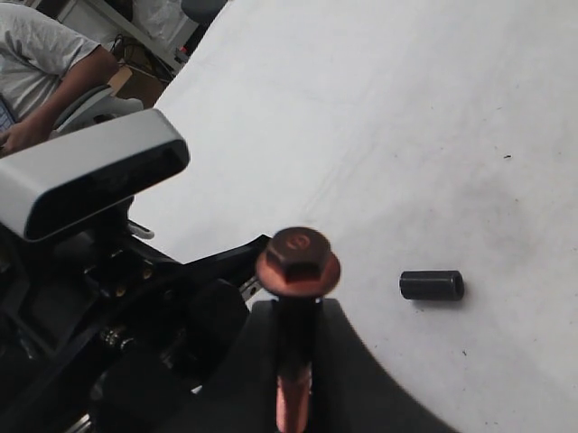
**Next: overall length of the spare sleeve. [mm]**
~37 mm.

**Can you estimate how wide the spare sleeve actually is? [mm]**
~17 mm.

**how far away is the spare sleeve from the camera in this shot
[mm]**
~261 mm.

